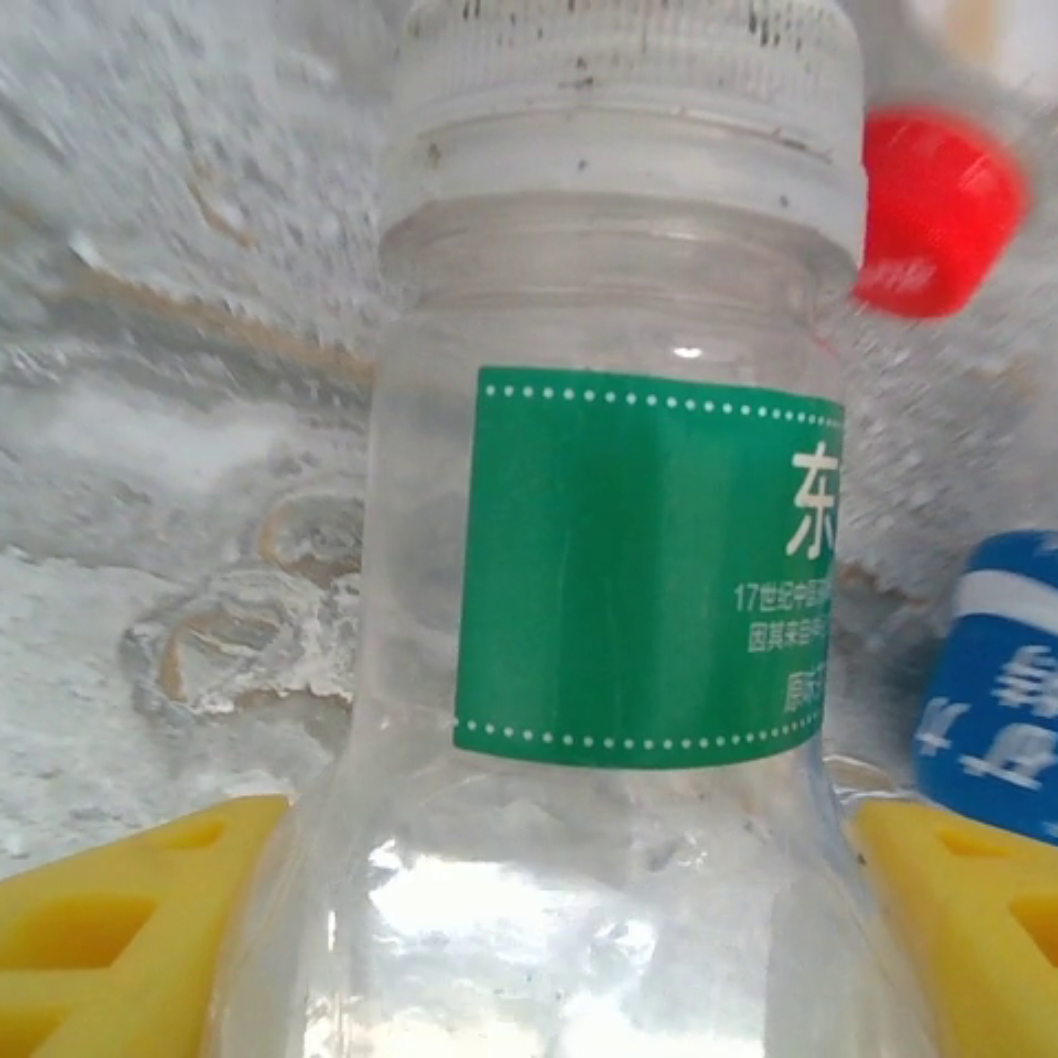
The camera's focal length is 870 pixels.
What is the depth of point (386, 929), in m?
0.077
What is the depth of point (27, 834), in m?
0.138
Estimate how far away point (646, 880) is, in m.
0.078
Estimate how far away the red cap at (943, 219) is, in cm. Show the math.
True span: about 2.9 cm
Opposite edges: (938, 317), (950, 114)
Span in the image = sqrt((950 - 938)^2 + (317 - 114)^2) = 203 px
Depth = focal length * true span / span in the image = 870 * 2.9 / 203 = 12.4 cm
